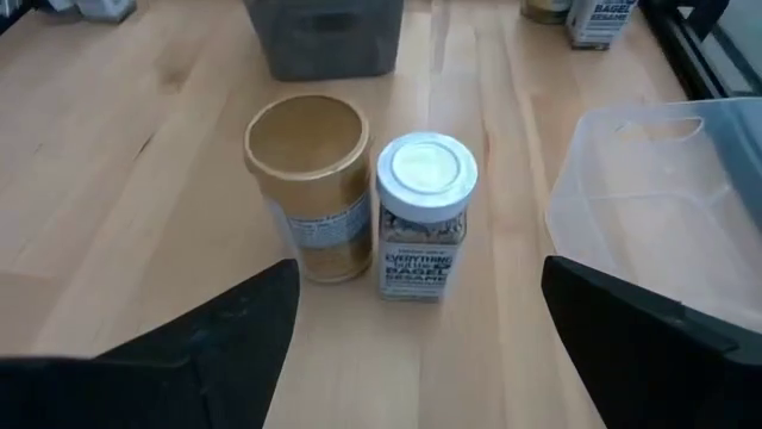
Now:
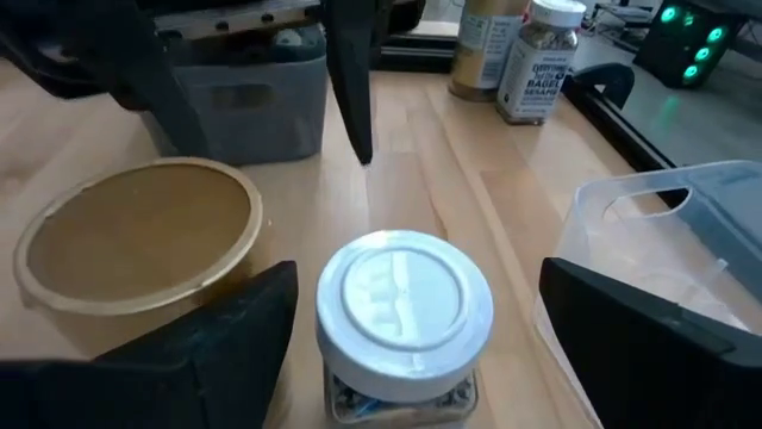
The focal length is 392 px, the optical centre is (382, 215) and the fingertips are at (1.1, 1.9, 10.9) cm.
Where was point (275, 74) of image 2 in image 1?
[361, 2]
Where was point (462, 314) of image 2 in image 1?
[457, 180]
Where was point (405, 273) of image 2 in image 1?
[429, 156]
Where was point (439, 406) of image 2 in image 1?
[441, 233]
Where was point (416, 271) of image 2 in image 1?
[436, 156]
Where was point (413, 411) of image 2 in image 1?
[425, 233]
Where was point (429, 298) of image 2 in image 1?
[440, 169]
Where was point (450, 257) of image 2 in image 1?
[457, 150]
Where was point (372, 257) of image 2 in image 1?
[413, 146]
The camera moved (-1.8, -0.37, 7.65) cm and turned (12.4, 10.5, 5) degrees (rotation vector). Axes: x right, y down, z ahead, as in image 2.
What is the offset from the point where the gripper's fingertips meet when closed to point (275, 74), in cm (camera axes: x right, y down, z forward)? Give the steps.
Same point in image 1: (361, 2)
Lens distortion: small
With the camera's turn undone = (361, 2) rotated by (-12.4, -10.5, -5) degrees = (278, 103)
Shift in y = 103 − 74 = 29 px
Pixels from centre = 103 − 215 = -112 px
Depth = (focal length × move down − pixels from centre × move ahead) / shift = (392 × (-0.37) − (-112) × 7.65) / 29 = (-145.04 − (-856.8)) / 29 = 711.76 / 29 = 24.5 cm
Right of the camera = (x − centre x) × depth / focal length = (275 − 382) × 24.5 / 392 = -6.7 cm
Down from the camera = (y − centre y) × depth / focal length = (74 − 215) × 24.5 / 392 = -8.8 cm
Offset = (right, down, depth) − fingertips = (-6.7, -8.8, 24.5) − (1.1, 1.9, 10.9) = (-7.8, -10.7, 13.6) cm
Would closing now pinch that exact spot? no
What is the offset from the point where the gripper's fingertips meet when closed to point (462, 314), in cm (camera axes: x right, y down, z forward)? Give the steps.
Same point in image 1: (457, 180)
Lens distortion: small
With the camera's turn undone = (457, 180) rotated by (-12.4, -10.5, -5) degrees = (385, 262)
Shift in x = 385 − 462 = -77 px
Pixels from centre = 385 − 382 = 3 px
Depth = (focal length × move right − pixels from centre × move ahead) / shift = (392 × (-1.8) − 3 × 7.65) / (-77) = (-705.6 − 22.95) / (-77) = -728.55 / (-77) = 9.5 cm
Right of the camera = (x − centre x) × depth / focal length = (462 − 382) × 9.5 / 392 = 1.9 cm
Down from the camera = (y − centre y) × depth / focal length = (314 − 215) × 9.5 / 392 = 2.4 cm
Offset = (right, down, depth) − fingertips = (1.9, 2.4, 9.5) − (1.1, 1.9, 10.9) = (0.8, 0.5, -1.4) cm
Would closing now pinch that exact spot? yes
